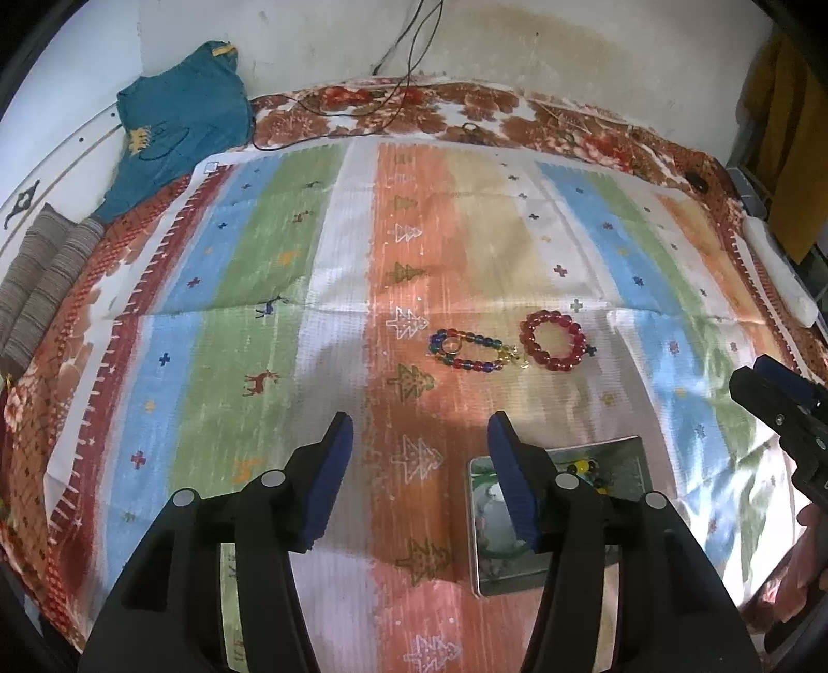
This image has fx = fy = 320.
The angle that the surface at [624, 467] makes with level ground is 88°.
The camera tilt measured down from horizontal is 57°.
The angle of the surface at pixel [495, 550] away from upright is 89°.
